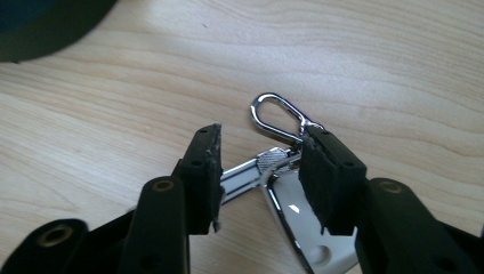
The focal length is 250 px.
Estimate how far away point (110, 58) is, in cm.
14.2
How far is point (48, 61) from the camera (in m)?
0.14
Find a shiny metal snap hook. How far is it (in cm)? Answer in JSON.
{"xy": [271, 97], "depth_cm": 14.2}
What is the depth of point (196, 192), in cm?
7.5
